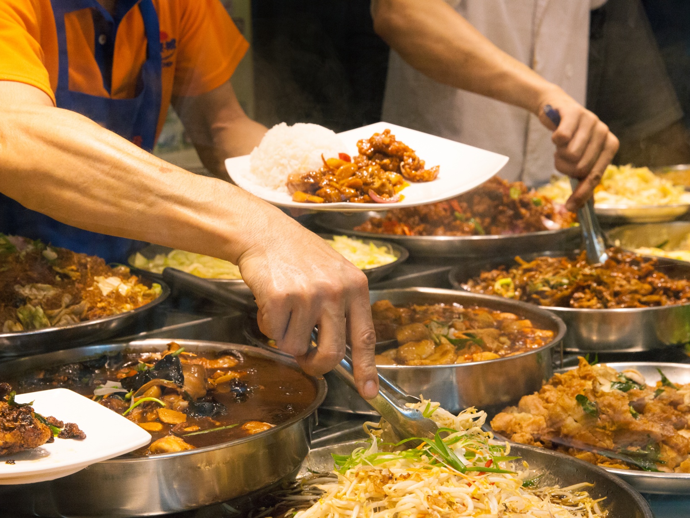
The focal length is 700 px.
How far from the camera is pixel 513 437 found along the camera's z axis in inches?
71.1

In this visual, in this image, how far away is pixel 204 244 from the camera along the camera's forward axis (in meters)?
1.55

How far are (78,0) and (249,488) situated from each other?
1595 mm

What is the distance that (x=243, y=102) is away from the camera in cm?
256

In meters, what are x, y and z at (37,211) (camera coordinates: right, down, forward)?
(-0.73, -0.11, 1.68)

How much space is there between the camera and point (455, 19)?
106 inches

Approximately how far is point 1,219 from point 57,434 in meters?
1.39

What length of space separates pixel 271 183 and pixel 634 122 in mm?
1914

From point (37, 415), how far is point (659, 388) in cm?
167

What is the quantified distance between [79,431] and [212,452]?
270 millimetres

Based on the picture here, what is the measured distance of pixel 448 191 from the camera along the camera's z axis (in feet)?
6.91

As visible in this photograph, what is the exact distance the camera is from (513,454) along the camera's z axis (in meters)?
1.72

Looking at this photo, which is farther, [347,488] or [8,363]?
[8,363]

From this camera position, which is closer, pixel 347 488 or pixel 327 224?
pixel 347 488

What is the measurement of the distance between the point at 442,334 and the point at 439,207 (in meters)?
1.11

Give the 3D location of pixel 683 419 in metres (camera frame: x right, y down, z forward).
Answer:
(0.92, 0.43, 1.89)

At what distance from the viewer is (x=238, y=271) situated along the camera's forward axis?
2794 mm

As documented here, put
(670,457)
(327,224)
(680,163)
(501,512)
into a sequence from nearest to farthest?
(501,512) < (670,457) < (327,224) < (680,163)

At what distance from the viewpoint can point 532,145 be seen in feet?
10.5

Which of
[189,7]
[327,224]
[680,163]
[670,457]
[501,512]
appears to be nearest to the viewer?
[501,512]

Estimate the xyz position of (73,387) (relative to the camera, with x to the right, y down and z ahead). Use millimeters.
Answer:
(-711, 337, 1860)

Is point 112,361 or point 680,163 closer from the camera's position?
point 112,361

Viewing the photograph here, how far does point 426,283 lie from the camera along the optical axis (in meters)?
2.97
